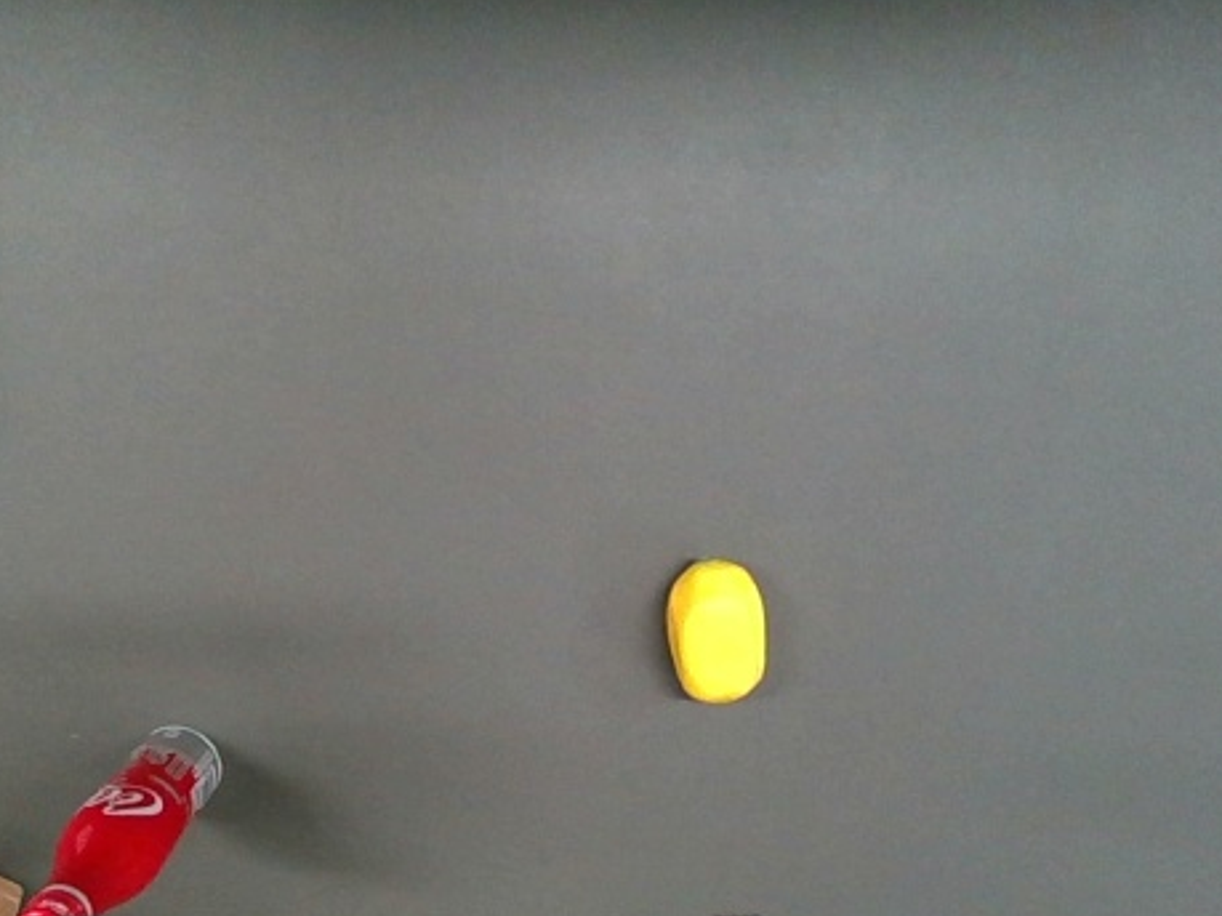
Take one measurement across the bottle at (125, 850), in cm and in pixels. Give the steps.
Physical span ~ 5.0 cm
Edges: (75, 815), (155, 872)
Apparent span = sqrt((155 - 75)**2 + (872 - 815)**2) = 98 px
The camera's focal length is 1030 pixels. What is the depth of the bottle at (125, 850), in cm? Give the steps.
Depth = focal length * physical span / apparent span = 1030 * 5.0 / 98 = 52.6 cm
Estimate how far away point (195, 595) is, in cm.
60.3
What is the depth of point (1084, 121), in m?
0.53
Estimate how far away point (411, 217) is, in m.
0.55
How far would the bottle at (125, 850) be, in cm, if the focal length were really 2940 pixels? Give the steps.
Depth = focal length * physical span / apparent span = 2940 * 5.0 / 98 = 150.0 cm
